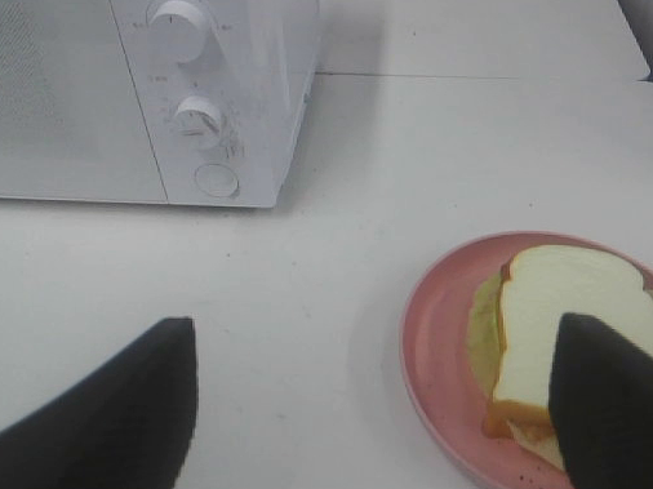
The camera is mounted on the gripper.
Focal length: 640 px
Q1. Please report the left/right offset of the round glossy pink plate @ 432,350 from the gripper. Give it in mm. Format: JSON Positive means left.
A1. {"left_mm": -47}

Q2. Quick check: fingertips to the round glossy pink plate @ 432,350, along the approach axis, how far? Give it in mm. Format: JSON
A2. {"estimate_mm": 278}

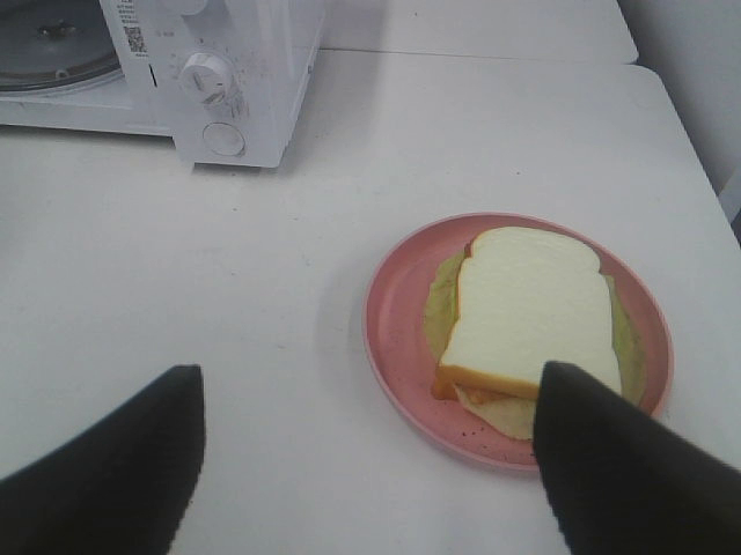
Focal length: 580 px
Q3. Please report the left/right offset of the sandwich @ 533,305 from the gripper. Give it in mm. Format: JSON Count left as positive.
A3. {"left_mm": -112}

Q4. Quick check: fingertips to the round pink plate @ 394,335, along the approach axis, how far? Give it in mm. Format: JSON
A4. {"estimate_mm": 269}

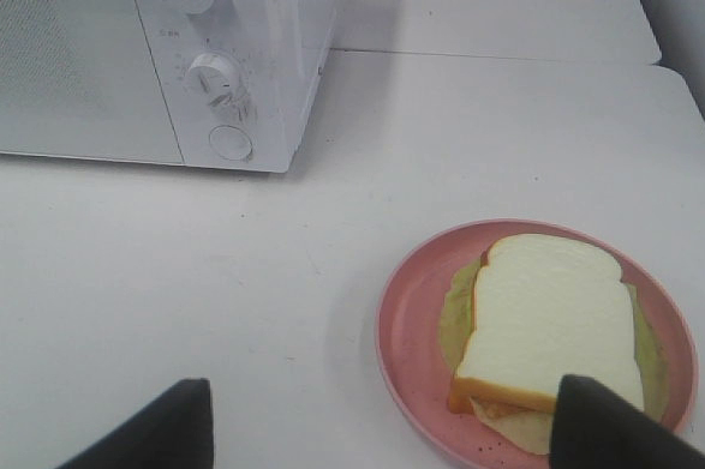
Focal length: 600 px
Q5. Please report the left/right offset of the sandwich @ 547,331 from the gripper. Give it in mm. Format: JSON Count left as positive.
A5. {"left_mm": -107}

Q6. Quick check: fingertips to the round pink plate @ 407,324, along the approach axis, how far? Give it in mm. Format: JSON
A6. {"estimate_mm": 284}

